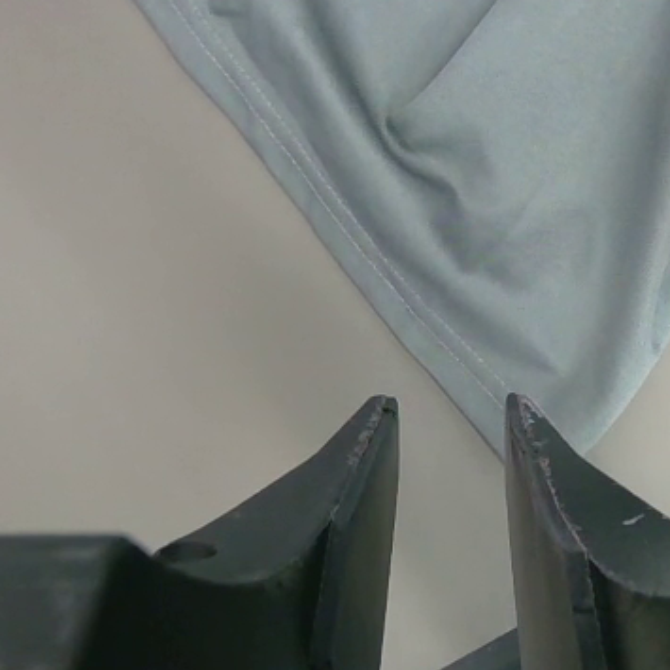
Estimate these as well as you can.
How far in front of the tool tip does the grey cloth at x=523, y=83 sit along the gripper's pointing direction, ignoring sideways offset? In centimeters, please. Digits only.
15.1
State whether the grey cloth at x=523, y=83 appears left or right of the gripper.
right
